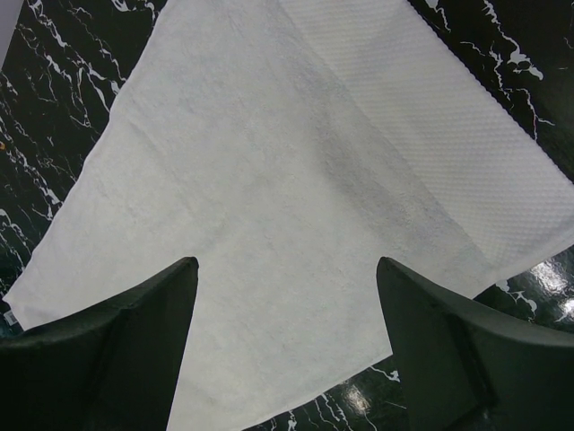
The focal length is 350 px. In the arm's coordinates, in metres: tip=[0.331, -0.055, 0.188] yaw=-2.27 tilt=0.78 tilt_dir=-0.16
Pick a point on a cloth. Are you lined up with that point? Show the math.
Cloth: pixel (290, 143)
Spot straight below the gripper: (382, 201)
Gap right in the image ≈ -0.086 m
Gap up in the image ≈ 0.049 m
Image right, in the arm's axes = (cos(yaw), sin(yaw)) = (cos(-2.27), sin(-2.27)) = (-0.644, -0.765)
Image up, in the arm's axes = (-sin(yaw), cos(yaw)) = (0.765, -0.644)
Move = gap right · image right + gap up · image up = -0.086 · (-0.644, -0.765) + 0.049 · (0.765, -0.644) = (0.093, 0.034) m
Target = tip + move = (0.331, -0.055) + (0.093, 0.034) = (0.424, -0.021) m
Distance to move = √(0.093² + 0.034²) = 0.099 m
Lined up (within 0.02 m)? 0.099 ≥ 0.02, so no
